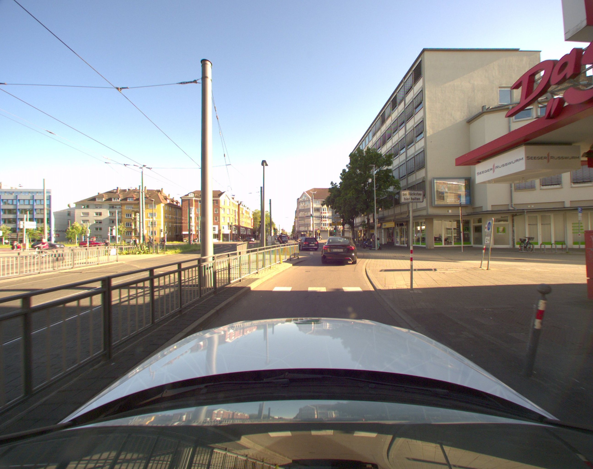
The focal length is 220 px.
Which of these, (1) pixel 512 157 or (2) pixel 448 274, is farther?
(2) pixel 448 274

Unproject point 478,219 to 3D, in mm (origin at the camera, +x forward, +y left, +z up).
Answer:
(22114, -17701, 1306)

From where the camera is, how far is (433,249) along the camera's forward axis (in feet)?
68.3

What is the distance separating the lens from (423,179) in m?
22.8

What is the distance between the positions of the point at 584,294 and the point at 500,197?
19776 mm

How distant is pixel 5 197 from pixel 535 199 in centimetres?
13785

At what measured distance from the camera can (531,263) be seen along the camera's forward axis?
11333mm

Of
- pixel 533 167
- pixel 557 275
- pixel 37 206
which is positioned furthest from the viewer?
pixel 37 206

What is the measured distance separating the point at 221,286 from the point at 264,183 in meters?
5.24

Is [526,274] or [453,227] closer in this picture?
[526,274]

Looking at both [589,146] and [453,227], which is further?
[453,227]

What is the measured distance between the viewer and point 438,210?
21953 mm

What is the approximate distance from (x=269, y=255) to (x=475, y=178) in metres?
7.32

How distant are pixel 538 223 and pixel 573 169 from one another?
67.5ft

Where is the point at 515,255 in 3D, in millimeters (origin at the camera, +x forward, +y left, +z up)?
(15496, -15024, -1554)

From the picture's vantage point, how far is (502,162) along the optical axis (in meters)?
5.09

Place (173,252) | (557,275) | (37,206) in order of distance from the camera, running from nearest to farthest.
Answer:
(557,275)
(173,252)
(37,206)

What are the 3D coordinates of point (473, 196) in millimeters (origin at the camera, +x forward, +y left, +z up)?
(21879, -17039, 3608)

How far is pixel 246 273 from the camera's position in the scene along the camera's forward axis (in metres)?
8.18

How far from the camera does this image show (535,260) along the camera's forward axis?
13062 millimetres

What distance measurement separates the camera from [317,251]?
876 inches

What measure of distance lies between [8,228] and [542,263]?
10894 centimetres

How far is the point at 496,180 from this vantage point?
5539 millimetres
